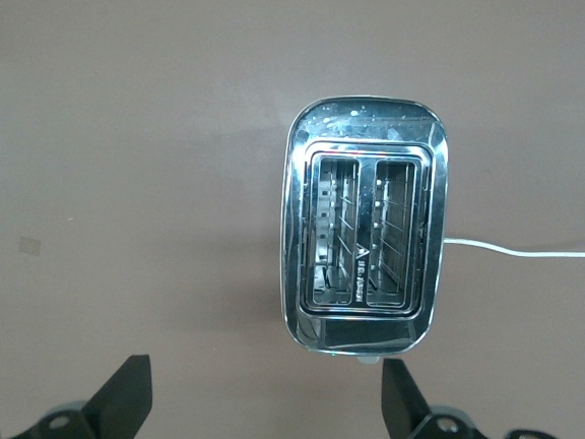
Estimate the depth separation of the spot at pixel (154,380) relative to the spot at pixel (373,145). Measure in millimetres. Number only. 225
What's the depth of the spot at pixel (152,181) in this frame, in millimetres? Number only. 549
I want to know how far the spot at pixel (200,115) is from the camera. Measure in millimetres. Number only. 539
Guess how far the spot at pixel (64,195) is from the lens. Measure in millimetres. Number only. 552
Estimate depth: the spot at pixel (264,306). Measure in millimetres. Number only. 568
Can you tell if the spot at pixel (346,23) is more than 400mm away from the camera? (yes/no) yes
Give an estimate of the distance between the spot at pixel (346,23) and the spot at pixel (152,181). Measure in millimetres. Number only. 339
